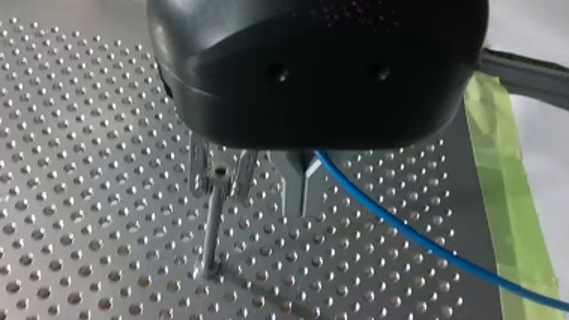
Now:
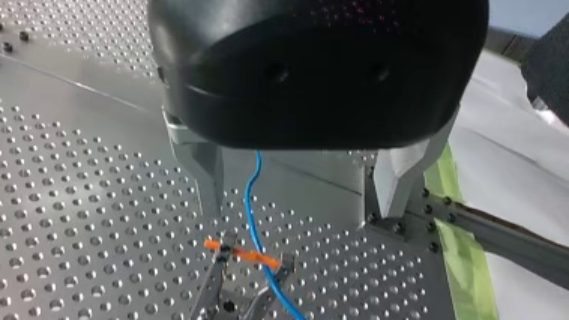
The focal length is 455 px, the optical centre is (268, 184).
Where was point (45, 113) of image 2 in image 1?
[41, 19]
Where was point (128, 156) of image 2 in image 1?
[129, 51]
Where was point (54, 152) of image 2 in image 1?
[58, 57]
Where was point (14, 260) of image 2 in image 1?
[42, 163]
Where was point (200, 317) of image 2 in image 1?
[197, 184]
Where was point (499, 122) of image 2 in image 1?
out of view
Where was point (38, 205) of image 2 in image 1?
[53, 110]
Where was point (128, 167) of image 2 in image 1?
[131, 61]
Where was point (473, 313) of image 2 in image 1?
[495, 156]
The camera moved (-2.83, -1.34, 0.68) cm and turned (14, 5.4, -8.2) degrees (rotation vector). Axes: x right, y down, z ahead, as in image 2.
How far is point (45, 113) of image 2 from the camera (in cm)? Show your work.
Same point in image 1: (41, 19)
Lens distortion: small
With the camera's turn undone = (41, 19) rotated by (-14, -5.4, 8.2) degrees = (20, 99)
Disparity in x = 20 - 45 = -25 px
Pixels from centre = 20 - 268 = -248 px
Depth = (focal length · move right - pixels from centre · move ahead) / disparity = (455 · (-2.83) - (-248) · 0.68) / (-25) = (-1287.65 - (-168.64)) / (-25) = -1119.01 / (-25) = 44.8 cm
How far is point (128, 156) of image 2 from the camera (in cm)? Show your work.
Same point in image 1: (129, 51)
Lens distortion: small
With the camera's turn undone = (129, 51) rotated by (-14, -5.4, 8.2) degrees = (101, 142)
Disparity in x = 101 - 128 = -27 px
Pixels from centre = 101 - 268 = -167 px
Depth = (focal length · move right - pixels from centre · move ahead) / disparity = (455 · (-2.83) - (-167) · 0.68) / (-27) = (-1287.65 - (-113.56)) / (-27) = -1174.09 / (-27) = 43.5 cm
